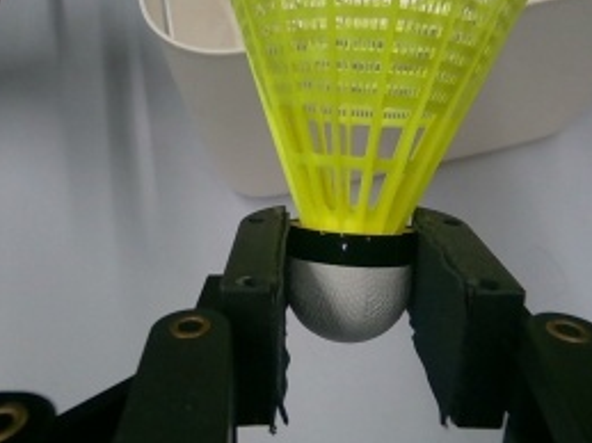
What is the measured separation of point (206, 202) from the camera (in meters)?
0.33

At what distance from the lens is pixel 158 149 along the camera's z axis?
0.34 m

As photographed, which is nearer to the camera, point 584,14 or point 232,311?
point 232,311

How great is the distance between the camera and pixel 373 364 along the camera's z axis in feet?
0.93

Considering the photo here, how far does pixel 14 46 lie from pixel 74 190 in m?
0.14

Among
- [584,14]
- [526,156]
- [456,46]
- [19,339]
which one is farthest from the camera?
[526,156]

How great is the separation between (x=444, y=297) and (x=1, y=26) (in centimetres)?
43.7

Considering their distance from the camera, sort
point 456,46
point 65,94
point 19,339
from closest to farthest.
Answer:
point 456,46 < point 19,339 < point 65,94

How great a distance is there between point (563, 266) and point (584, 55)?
12.7cm

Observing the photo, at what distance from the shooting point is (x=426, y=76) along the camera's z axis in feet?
0.26

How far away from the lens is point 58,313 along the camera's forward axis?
0.988 ft

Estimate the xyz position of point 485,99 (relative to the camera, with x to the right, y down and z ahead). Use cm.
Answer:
(9.9, -6.4, 25.8)

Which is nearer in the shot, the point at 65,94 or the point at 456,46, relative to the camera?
the point at 456,46

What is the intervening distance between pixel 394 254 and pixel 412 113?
0.03 m

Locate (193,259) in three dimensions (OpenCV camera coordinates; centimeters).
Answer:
(-6.4, 2.3, 31.2)

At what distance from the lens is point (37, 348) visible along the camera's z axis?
0.962ft

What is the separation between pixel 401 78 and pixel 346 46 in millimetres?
10

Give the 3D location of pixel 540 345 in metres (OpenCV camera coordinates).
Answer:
(0.032, 0.016, 0.064)

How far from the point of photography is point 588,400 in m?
0.06

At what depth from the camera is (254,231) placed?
94 mm

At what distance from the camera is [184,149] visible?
34.4 centimetres

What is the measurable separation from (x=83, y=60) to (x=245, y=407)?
0.37m

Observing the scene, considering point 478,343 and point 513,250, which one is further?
point 513,250
